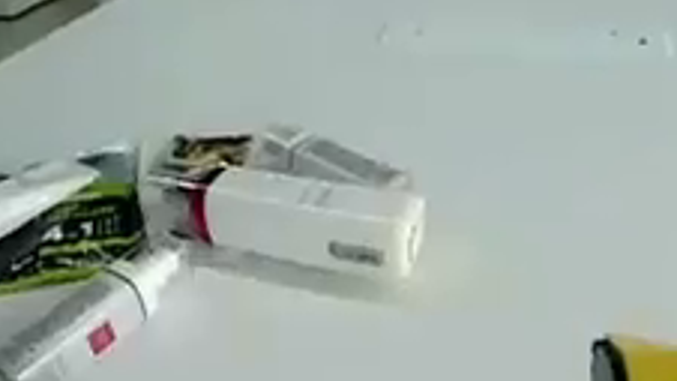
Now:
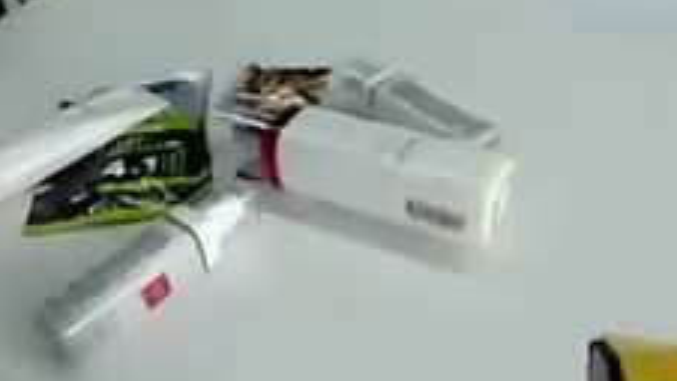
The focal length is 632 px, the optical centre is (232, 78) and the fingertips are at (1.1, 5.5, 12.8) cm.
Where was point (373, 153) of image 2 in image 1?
[294, 203]
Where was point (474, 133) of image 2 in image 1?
[387, 180]
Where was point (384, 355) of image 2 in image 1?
out of view
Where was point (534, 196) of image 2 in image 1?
[449, 231]
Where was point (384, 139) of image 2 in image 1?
[304, 190]
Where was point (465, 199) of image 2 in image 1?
[383, 237]
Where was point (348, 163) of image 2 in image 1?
[272, 214]
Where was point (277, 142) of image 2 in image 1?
[204, 200]
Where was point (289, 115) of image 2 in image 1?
[214, 175]
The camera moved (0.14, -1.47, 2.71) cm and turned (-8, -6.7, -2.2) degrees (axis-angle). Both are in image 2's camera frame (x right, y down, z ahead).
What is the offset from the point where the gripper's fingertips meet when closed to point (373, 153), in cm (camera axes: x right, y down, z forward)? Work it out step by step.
In image 1: (294, 203)
Lens distortion: small
With the camera's turn undone = (294, 203) rotated by (8, 6.7, 2.2) degrees = (365, 118)
Parallax in y = 118 - 153 = -35 px
Pixels from centre = 118 - 78 = 40 px
Depth = (focal length · move down - pixels from centre · move ahead) / parallax = (632 · (-1.47) - 40 · 2.71) / (-35) = (-929.04 - 108.4) / (-35) = -1037.44 / (-35) = 29.6 cm
Right of the camera ≈ 6.8 cm
Down from the camera ≈ 3.6 cm
From the fingertips = (right, down, depth) - fingertips = (6.8, 3.6, 29.6) - (1.1, 5.5, 12.8) = (5.7, -1.9, 16.8) cm
If I closed now, would that point be between the fingertips? no
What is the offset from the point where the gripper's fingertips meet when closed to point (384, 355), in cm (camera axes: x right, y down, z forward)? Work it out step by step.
In image 1: out of view, so can't triangulate
Estimated depth ≈ 24.0 cm
Right of the camera ≈ 6.3 cm
Down from the camera ≈ 11.5 cm
From the fingertips = (right, down, depth) - fingertips = (6.3, 11.5, 24.0) - (1.1, 5.5, 12.8) = (5.2, 6.0, 11.2) cm
If I closed now, would that point be between the fingertips? no
